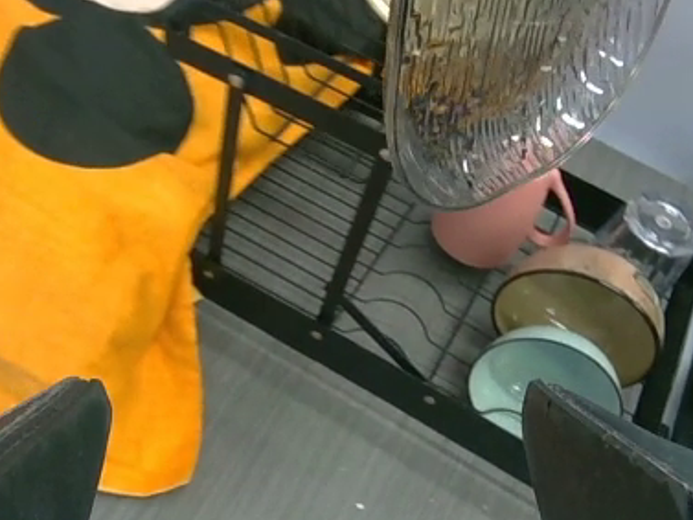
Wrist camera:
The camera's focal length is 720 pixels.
Question: Compute the depth of the surface at x=76, y=223 in camera coordinates.
Answer: In camera coordinates, the surface at x=76, y=223 has a depth of 48.1 cm.

Question: Give me the range from the camera to the surface at x=462, y=254.
Answer: Measured from the camera, the surface at x=462, y=254 is 63.2 cm away.

Question: Work out how far the surface at x=328, y=180 is from the camera's viewpoint.
Answer: The surface at x=328, y=180 appears at a camera distance of 68.2 cm.

Question: Between the surface at x=76, y=223 and the surface at x=568, y=105, how far is it?
Answer: In the real scene, the surface at x=568, y=105 and the surface at x=76, y=223 are separated by 33.7 cm, point to point.

Question: How far off is the surface at x=328, y=180 from the surface at x=434, y=24?
Answer: The straight-line distance between the surface at x=434, y=24 and the surface at x=328, y=180 is 47.1 cm.

Question: Under 30 cm from the camera, the surface at x=434, y=24?
Answer: yes

Question: Is it the surface at x=515, y=316 or the surface at x=568, y=105 that's farther from the camera?
Answer: Comparing the surface at x=515, y=316 with the surface at x=568, y=105, the object at greater depth is the surface at x=515, y=316.

